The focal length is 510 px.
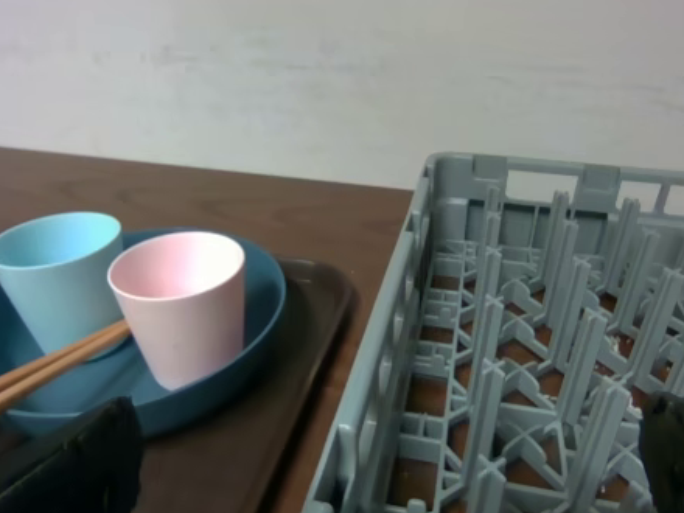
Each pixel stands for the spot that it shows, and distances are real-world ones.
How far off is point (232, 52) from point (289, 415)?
45.9cm

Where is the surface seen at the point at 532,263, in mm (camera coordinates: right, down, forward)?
(172, 6, 442)

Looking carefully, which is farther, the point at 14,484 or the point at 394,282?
the point at 394,282

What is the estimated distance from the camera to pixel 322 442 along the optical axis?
11.94 inches

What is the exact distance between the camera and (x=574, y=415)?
281 millimetres

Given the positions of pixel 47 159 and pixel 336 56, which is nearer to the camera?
pixel 336 56

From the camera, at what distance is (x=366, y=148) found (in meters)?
0.615

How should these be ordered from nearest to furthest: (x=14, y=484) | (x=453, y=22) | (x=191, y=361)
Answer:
(x=14, y=484), (x=191, y=361), (x=453, y=22)

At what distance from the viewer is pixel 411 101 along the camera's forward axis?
0.573 m

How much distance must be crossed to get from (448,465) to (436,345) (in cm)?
9.2

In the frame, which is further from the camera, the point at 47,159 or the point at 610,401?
the point at 47,159

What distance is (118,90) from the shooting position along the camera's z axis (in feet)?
2.219

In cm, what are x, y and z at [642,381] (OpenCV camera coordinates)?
(19.9, 8.3, 31.7)

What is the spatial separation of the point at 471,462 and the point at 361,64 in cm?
45.4

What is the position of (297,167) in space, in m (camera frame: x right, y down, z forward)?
(-0.055, -0.115, 0.653)

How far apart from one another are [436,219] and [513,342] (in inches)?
5.60

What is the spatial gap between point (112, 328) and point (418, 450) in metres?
0.204

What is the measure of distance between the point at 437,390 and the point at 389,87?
14.64 inches

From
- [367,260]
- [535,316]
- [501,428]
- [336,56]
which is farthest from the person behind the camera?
[336,56]

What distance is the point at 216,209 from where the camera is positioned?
1.914 feet

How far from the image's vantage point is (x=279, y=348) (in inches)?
14.65

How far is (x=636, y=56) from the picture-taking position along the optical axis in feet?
1.591

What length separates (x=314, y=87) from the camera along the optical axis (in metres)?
0.598
